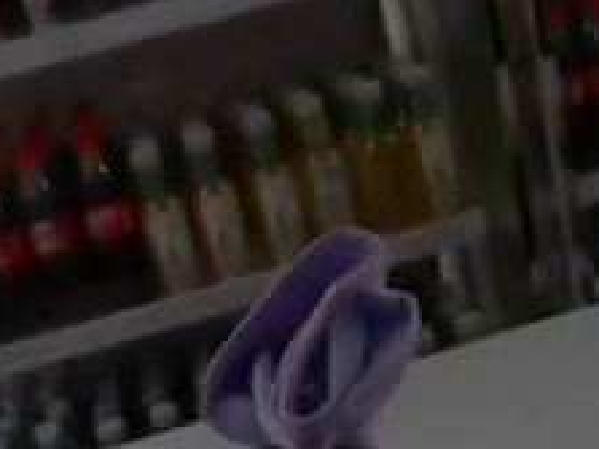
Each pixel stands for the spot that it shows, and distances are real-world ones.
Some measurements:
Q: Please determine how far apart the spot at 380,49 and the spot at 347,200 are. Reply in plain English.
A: Approximately 0.407 metres.
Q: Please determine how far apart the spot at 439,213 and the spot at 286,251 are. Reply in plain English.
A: Approximately 0.209 metres.
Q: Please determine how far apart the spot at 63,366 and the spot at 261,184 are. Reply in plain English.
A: Approximately 0.455 metres.
